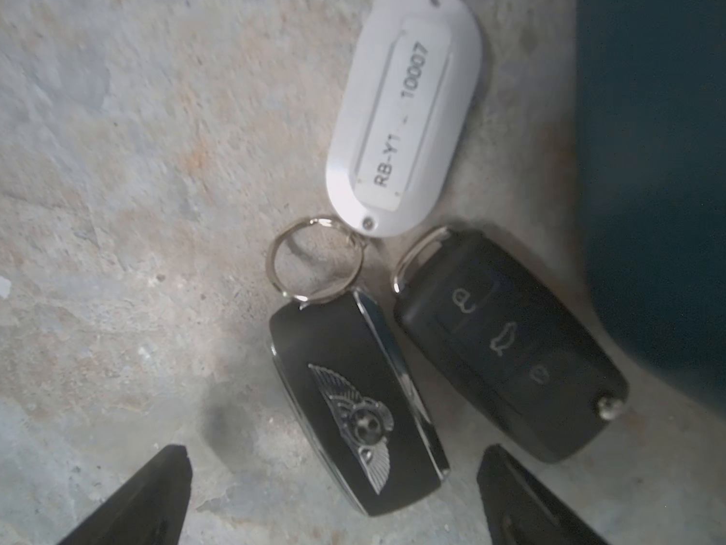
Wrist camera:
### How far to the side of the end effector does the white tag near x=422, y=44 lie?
21 mm to the right

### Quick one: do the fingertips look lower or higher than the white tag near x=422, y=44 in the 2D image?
Lower

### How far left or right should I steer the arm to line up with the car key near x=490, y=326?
41 mm to the right

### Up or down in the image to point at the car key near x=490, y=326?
Up

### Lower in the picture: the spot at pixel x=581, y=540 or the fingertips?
The spot at pixel x=581, y=540

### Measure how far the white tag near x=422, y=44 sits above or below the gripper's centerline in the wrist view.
98 mm up

